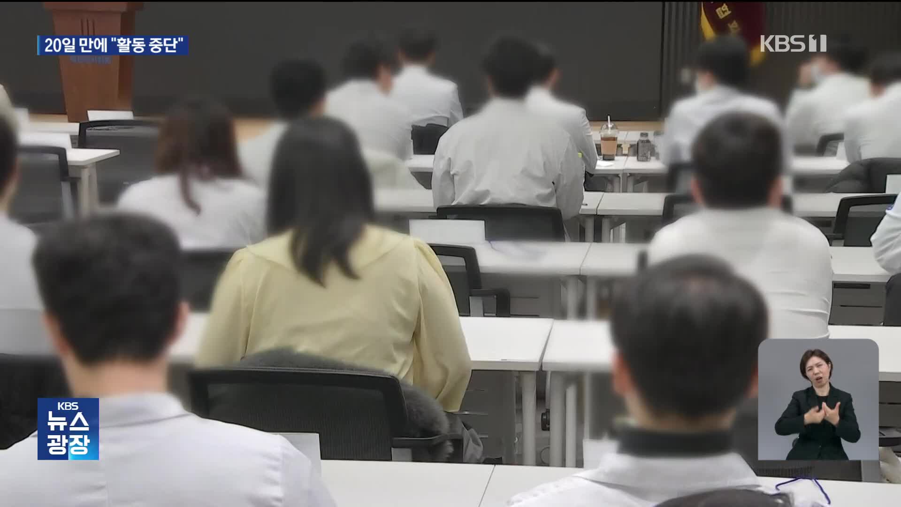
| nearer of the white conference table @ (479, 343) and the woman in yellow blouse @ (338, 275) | the woman in yellow blouse |
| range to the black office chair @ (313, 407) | 8.5 ft |
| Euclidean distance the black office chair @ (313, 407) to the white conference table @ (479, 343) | 3.0 ft |
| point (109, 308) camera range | 5.9 ft |
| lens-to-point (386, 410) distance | 8.6 ft |
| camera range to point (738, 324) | 5.7 ft |
